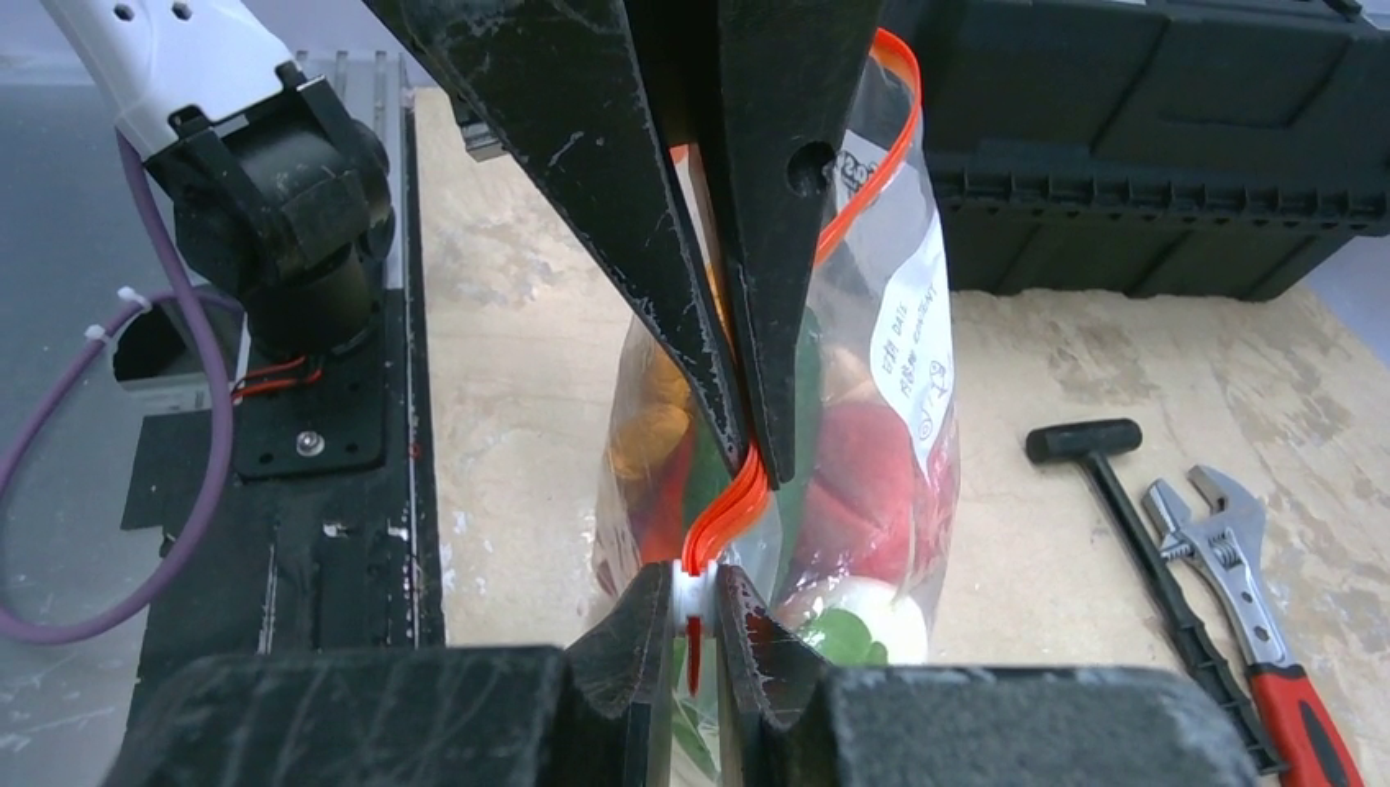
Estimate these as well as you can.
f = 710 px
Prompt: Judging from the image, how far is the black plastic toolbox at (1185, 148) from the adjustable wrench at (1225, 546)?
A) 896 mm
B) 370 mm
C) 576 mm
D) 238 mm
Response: D)

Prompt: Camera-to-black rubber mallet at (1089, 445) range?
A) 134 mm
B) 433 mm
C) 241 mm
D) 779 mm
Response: B)

